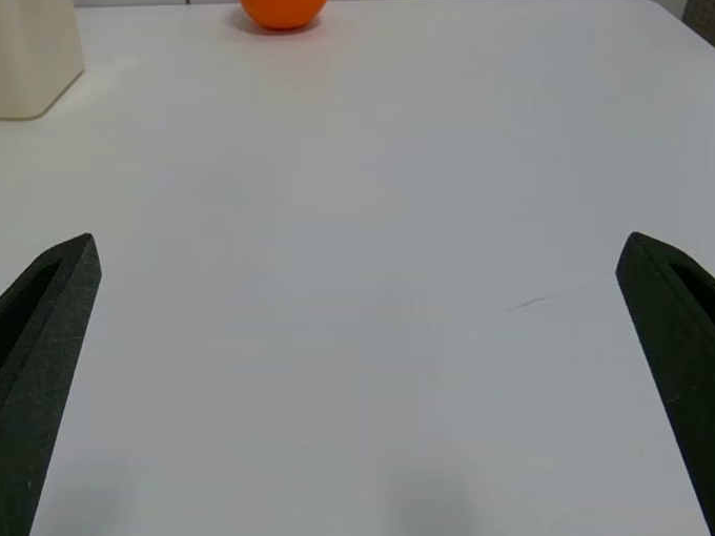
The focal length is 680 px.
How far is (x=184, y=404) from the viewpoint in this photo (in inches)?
9.65

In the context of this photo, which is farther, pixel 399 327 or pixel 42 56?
pixel 42 56

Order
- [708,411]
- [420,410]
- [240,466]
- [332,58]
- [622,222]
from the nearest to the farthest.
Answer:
[708,411] → [240,466] → [420,410] → [622,222] → [332,58]

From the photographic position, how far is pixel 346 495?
8.57 inches

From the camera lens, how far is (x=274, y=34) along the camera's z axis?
0.54 meters

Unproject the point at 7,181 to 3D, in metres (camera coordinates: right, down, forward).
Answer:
(-0.195, -0.048, 0.364)

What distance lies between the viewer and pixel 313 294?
295mm

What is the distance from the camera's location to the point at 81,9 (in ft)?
1.95

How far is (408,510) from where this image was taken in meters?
0.21

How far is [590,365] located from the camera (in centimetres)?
26.8

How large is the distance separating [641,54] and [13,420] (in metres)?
0.53

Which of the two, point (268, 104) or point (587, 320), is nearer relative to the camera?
point (587, 320)

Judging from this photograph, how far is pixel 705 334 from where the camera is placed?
9.6cm

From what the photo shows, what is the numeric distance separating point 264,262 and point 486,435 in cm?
12.9

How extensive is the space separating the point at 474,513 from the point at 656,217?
19.9 centimetres

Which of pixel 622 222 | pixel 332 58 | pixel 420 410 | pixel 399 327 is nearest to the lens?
pixel 420 410

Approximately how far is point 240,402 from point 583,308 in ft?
0.48

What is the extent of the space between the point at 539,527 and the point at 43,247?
0.25 meters

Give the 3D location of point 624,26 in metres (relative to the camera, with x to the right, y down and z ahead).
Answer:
(0.208, -0.190, 0.560)

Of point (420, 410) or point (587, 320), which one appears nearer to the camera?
point (420, 410)

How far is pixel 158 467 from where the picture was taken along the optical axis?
223 millimetres

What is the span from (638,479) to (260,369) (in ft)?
0.45

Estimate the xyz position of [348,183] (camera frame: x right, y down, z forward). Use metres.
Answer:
(-0.006, -0.045, 0.368)
